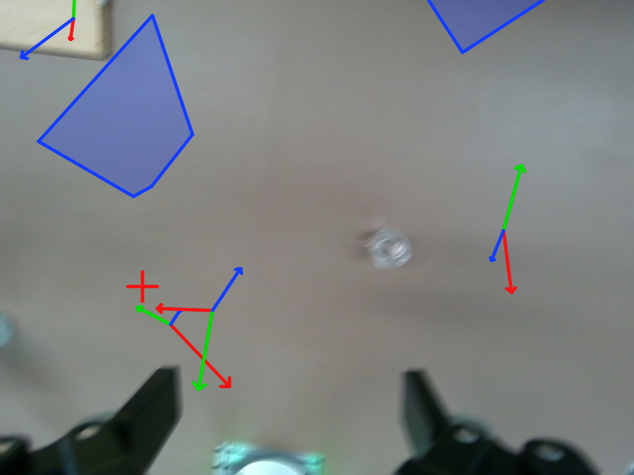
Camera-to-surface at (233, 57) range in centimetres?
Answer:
approx. 53.4 cm
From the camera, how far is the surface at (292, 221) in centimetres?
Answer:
approx. 59.5 cm
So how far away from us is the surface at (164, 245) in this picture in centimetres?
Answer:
approx. 60.6 cm
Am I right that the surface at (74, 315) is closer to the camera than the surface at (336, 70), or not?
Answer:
no
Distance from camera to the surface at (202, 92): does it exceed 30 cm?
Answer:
yes
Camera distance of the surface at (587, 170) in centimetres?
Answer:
approx. 57.3 cm
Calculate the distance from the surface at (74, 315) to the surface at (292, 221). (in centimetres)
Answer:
approx. 40.3 cm
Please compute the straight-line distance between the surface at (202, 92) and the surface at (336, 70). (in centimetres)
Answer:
approx. 19.3 cm
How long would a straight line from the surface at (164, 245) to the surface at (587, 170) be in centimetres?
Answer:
approx. 66.1 cm
